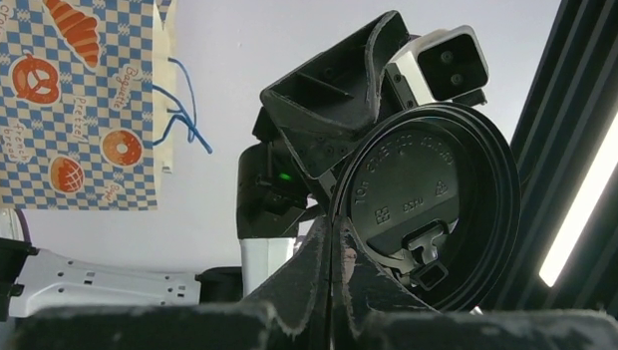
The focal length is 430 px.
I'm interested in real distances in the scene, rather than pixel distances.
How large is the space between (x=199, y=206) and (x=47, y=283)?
0.365m

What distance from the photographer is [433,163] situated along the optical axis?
0.586 ft

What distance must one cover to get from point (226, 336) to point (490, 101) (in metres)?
0.881

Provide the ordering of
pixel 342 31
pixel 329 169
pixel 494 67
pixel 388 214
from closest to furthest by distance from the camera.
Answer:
pixel 388 214
pixel 329 169
pixel 342 31
pixel 494 67

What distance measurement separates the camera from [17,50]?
461mm

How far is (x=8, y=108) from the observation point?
19.21 inches

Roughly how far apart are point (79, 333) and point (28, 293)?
54.1 centimetres

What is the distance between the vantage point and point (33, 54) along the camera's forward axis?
0.463 meters

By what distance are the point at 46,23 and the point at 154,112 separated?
5.29 inches

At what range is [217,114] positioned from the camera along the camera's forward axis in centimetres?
76.3

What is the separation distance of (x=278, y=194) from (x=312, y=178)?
0.343 ft

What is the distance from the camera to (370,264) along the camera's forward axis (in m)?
0.095

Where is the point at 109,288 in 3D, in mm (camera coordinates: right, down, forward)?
(-229, 131, 513)

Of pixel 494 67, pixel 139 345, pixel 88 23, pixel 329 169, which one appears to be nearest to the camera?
pixel 139 345

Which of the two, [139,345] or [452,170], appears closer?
[139,345]

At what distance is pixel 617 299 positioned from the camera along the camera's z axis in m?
1.923

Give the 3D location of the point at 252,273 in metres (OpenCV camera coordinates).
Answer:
(-0.058, 0.104, 0.461)

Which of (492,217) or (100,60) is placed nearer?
(492,217)

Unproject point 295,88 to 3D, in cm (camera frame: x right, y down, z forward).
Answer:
(-0.7, -4.9, 24.3)

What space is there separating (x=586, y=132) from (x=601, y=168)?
199mm

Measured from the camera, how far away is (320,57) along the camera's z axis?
9.75 inches

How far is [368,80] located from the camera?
8.30 inches

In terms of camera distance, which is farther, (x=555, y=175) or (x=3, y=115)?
(x=555, y=175)
